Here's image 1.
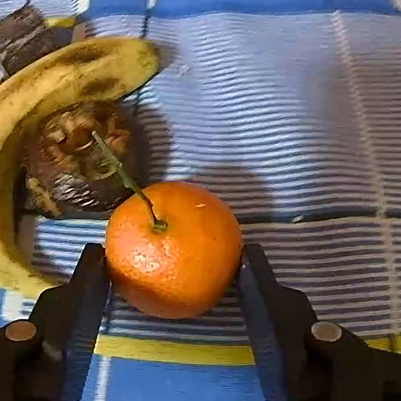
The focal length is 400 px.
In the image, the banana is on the left.
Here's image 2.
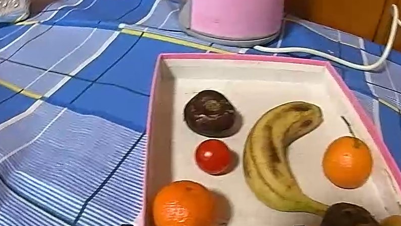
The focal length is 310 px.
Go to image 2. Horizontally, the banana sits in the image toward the right.
